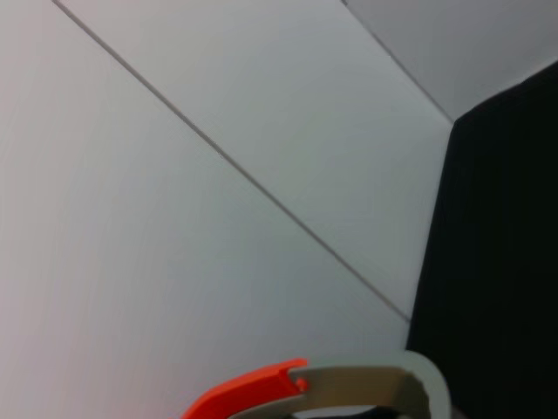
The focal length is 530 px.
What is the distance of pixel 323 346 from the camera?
0.50m

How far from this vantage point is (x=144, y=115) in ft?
1.57

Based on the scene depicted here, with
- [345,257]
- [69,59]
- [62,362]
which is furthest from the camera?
[345,257]

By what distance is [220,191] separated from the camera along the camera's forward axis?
495 mm

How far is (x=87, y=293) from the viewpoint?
1.300 feet

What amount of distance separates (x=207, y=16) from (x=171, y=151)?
17.9 centimetres

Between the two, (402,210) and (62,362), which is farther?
(402,210)

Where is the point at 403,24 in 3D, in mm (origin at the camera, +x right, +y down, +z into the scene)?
(186, -268, 768)

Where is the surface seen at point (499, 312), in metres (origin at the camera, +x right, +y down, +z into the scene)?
(0.210, 0.094, 0.498)

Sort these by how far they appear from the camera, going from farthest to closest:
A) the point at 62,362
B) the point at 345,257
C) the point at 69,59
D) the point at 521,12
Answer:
the point at 521,12, the point at 345,257, the point at 69,59, the point at 62,362

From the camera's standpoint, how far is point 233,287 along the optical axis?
46.7cm

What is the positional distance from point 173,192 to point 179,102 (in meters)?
0.10

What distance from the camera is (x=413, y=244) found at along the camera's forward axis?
63.3 cm

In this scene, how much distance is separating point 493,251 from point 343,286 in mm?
163

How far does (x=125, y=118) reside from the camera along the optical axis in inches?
18.38

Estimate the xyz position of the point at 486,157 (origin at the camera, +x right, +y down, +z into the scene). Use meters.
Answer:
(0.274, -0.070, 0.686)

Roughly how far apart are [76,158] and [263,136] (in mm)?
196

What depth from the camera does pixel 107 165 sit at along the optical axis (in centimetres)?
44.2

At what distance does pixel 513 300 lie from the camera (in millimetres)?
495

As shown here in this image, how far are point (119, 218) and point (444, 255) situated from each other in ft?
1.22

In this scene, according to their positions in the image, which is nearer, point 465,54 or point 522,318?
point 522,318

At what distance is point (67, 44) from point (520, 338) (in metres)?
0.47

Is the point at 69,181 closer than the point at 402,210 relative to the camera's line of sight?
Yes
